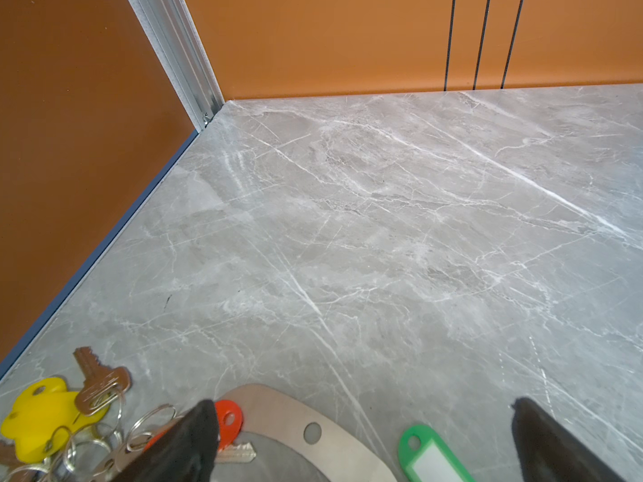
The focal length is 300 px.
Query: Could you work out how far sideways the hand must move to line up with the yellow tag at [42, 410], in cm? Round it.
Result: Approximately 18 centimetres to the left.
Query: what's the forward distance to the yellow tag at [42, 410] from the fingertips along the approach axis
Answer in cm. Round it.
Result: The yellow tag at [42, 410] is 5 centimetres ahead.
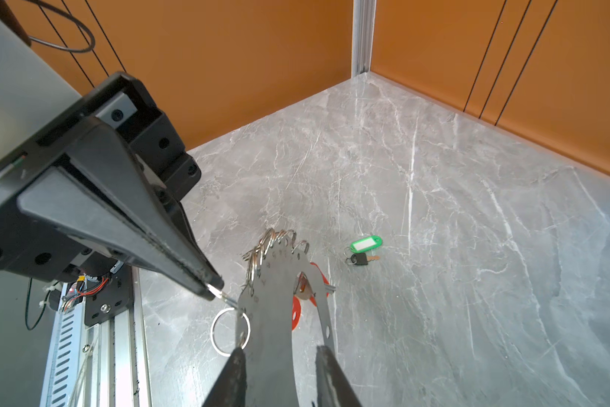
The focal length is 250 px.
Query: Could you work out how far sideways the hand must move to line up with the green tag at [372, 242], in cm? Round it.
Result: Approximately 14 centimetres to the right.
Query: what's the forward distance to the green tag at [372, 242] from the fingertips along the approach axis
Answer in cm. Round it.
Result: The green tag at [372, 242] is 26 centimetres ahead.
